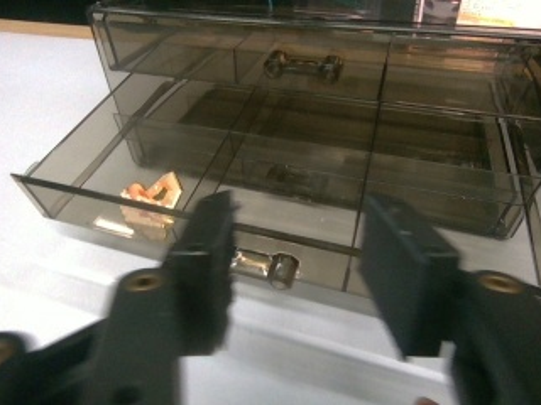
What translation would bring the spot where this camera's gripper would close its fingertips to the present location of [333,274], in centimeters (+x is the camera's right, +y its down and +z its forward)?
(1.8, 2.1, 2.6)

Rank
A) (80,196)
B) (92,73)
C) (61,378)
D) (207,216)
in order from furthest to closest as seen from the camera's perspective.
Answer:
(92,73), (80,196), (207,216), (61,378)

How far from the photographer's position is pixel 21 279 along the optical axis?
0.617ft

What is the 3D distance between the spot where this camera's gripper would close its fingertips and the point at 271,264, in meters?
0.03

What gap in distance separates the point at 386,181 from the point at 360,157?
20mm

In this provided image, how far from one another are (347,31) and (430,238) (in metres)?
0.11

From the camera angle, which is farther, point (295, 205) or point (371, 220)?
point (295, 205)

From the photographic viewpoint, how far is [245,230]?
0.14 meters

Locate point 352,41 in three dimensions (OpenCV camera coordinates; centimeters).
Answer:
(3.6, -7.0, 16.0)

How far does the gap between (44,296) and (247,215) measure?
0.11m

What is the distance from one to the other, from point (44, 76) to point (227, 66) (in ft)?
0.94

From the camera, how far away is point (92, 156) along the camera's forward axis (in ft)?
0.64

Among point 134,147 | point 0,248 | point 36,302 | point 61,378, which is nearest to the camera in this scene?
point 61,378

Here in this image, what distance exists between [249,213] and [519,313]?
0.17 m

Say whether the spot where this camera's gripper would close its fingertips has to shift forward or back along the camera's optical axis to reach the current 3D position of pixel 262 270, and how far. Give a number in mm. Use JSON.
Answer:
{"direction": "forward", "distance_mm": 25}

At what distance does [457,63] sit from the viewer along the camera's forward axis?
0.15m

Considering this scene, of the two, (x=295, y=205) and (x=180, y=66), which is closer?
(x=180, y=66)

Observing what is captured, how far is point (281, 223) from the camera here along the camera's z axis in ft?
0.71

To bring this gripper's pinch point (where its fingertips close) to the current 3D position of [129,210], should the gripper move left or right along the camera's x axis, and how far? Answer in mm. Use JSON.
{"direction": "left", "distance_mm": 64}

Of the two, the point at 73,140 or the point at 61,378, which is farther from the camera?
the point at 73,140

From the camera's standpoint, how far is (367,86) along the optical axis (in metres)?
0.17

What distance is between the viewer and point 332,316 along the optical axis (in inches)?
6.78

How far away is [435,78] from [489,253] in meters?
0.10

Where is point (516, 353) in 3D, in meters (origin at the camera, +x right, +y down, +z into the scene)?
(0.037, 0.023, 0.055)

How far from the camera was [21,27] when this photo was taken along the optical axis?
50.5cm

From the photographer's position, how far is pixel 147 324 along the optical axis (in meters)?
0.06

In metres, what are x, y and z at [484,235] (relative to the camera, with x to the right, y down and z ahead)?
(0.117, 0.018, 0.204)
